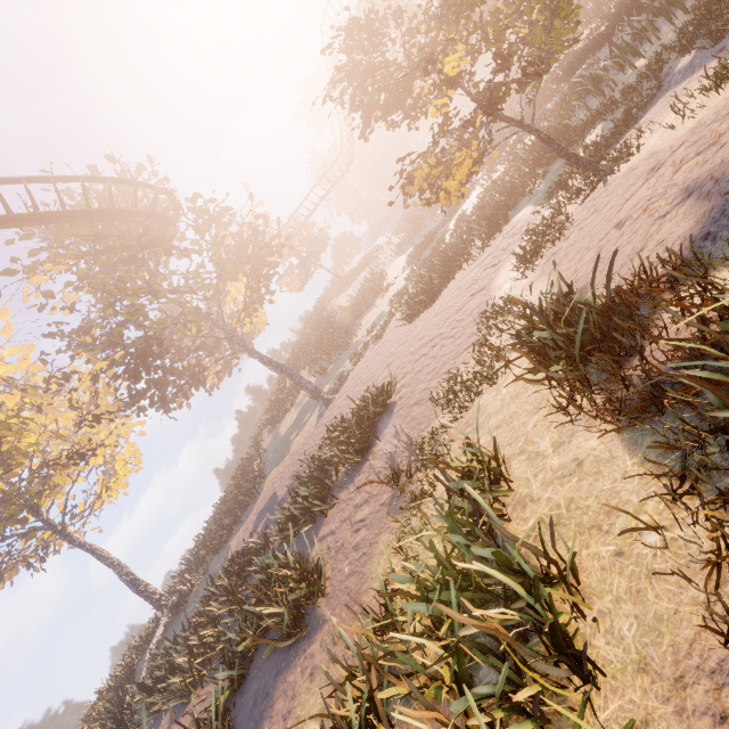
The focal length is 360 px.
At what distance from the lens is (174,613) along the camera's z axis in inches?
812

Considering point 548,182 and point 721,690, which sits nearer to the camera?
point 721,690

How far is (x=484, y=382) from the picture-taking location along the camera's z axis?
26.5ft

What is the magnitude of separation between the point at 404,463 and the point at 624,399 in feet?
18.9

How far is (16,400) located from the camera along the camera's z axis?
1845 cm

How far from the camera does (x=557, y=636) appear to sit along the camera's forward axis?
9.14 ft

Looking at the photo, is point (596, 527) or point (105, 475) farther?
point (105, 475)

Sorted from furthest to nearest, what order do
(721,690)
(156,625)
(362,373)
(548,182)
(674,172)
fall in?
(156,625) > (362,373) > (548,182) > (674,172) > (721,690)

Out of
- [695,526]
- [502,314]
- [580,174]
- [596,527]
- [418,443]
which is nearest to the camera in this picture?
[695,526]

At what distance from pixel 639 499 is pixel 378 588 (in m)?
4.45

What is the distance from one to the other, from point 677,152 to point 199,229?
19517mm

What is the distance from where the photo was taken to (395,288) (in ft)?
90.5

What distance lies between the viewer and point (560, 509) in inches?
168

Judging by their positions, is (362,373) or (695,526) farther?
(362,373)

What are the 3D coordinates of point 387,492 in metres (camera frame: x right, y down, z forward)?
(0.56, 3.09, 8.79)

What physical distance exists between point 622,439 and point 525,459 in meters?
1.61

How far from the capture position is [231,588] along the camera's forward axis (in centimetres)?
1377

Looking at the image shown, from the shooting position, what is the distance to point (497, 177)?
2100cm

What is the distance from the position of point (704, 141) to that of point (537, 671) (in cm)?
827

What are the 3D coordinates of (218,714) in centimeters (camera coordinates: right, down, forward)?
(-312, 747, 777)

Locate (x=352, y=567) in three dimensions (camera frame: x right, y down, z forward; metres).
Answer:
(-0.26, 4.34, 7.79)

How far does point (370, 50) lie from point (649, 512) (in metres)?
10.5

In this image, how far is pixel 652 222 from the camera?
20.3 ft
